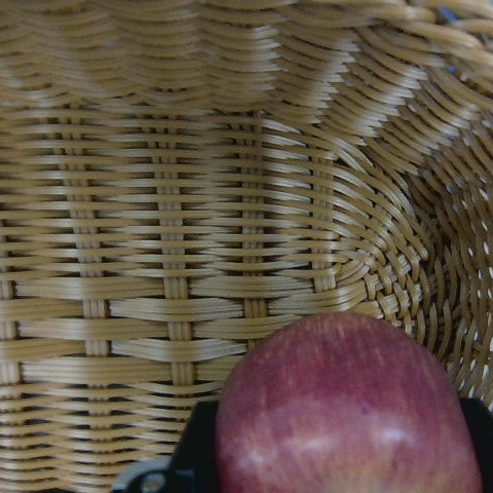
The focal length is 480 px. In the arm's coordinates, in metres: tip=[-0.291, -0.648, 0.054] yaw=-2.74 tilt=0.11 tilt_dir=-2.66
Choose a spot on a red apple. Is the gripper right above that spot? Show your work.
Red apple: pixel (345, 412)
Spot straight below the gripper: (319, 373)
Error right in the image ≈ -0.004 m
Error up in the image ≈ 0.021 m, ignoring height (the point only appears below the landing spot because of the viewpoint)
Image right, in the arm's axes = (cos(yaw), sin(yaw)) = (cos(-2.74), sin(-2.74)) = (-0.920, -0.391)
Image up, in the arm's axes = (-sin(yaw), cos(yaw)) = (0.391, -0.920)
Move = error right · image right + error up · image up = -0.004 · (-0.920, -0.391) + 0.021 · (0.391, -0.920) = (0.012, -0.018) m
Target = tip + move = (-0.291, -0.648) + (0.012, -0.018) = (-0.279, -0.666) m
Length of the move = √(0.012² + (-0.018)²) = 0.022 m
Lined up (within 0.02 m)? 0.022 ≥ 0.02, so no
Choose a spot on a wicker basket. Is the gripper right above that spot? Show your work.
Wicker basket: pixel (177, 205)
Spot straight below the gripper: (319, 373)
Error right in the image ≈ -0.054 m
Error up in the image ≈ 0.072 m
Image right, in the arm's axes = (cos(yaw), sin(yaw)) = (cos(-2.74), sin(-2.74)) = (-0.920, -0.391)
Image up, in the arm's axes = (-sin(yaw), cos(yaw)) = (0.391, -0.920)
Move = error right · image right + error up · image up = -0.054 · (-0.920, -0.391) + 0.072 · (0.391, -0.920) = (0.078, -0.045) m
Target = tip + move = (-0.291, -0.648) + (0.078, -0.045) = (-0.213, -0.693) m
Length of the move = √(0.078² + (-0.045)²) = 0.090 m
Lined up (within 0.02 m)? 0.090 ≥ 0.02, so no
